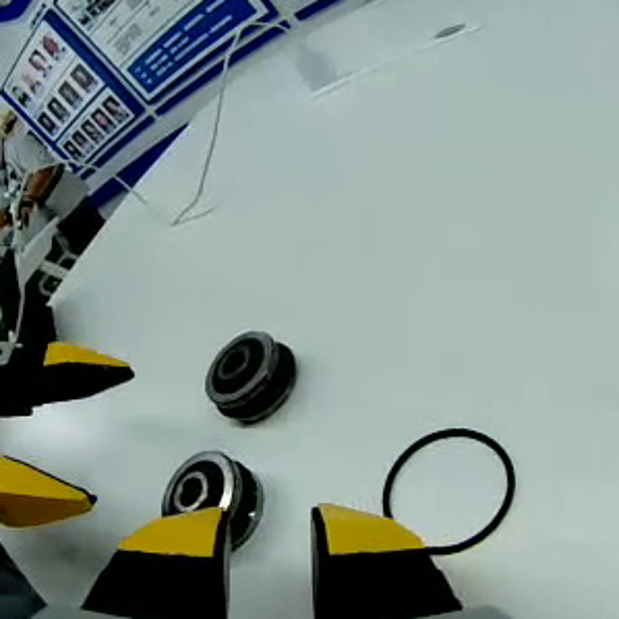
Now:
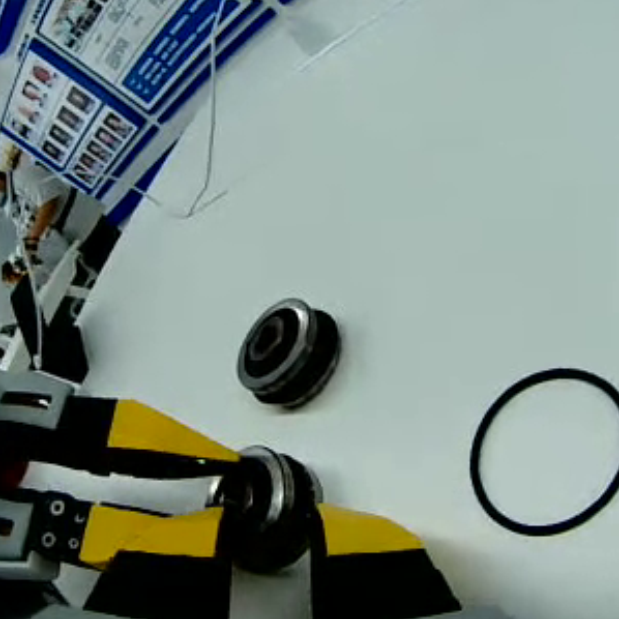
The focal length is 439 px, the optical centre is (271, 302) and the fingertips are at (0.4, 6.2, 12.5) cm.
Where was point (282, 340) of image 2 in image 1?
[247, 366]
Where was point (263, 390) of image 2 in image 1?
[226, 405]
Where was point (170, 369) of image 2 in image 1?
[139, 367]
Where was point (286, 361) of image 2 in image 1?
[249, 384]
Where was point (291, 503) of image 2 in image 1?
[237, 502]
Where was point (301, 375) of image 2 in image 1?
[259, 397]
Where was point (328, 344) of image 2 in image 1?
[285, 374]
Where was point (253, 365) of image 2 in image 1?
[220, 382]
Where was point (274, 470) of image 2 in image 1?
[227, 474]
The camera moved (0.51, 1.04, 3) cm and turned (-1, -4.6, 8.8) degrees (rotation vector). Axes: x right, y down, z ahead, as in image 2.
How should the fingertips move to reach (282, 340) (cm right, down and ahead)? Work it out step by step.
In image 1: (247, 366)
Lens distortion: small
Without the rotation = (247, 366) rotated by (1, 4.6, -8.8) degrees = (292, 358)
Disparity in y = 358 - 340 = 18 px
Pixels from centre = 358 - 302 = 56 px
Depth = (focal length * move down - pixels from centre * move ahead) / disparity = (439 * 1.04 - 56 * 3) / 18 = (456.56 - 168) / 18 = 288.56 / 18 = 16.0 cm
Right of the camera = (x - centre x) * depth / focal length = (282 - 271) * 16.0 / 439 = 0.4 cm
Down from the camera = (y - centre y) * depth / focal length = (340 - 302) * 16.0 / 439 = 1.4 cm
Offset = (right, down, depth) - fingertips = (0.4, 1.4, 16.0) - (0.4, 6.2, 12.5) = (0.0, -4.8, 3.5) cm
Between the fingers? no
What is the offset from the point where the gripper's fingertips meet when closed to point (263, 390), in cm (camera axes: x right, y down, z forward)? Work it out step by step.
In image 1: (226, 405)
Lens distortion: too large to triangulate
Estimated depth ~ 16.2 cm
Right of the camera = (x - centre x) * depth / focal length = (263 - 271) * 16.2 / 439 = -0.3 cm
Down from the camera = (y - centre y) * depth / focal length = (390 - 302) * 16.2 / 439 = 3.2 cm
Offset = (right, down, depth) - fingertips = (-0.3, 3.2, 16.2) - (0.4, 6.2, 12.5) = (-0.7, -3.0, 3.7) cm
Between the fingers? no
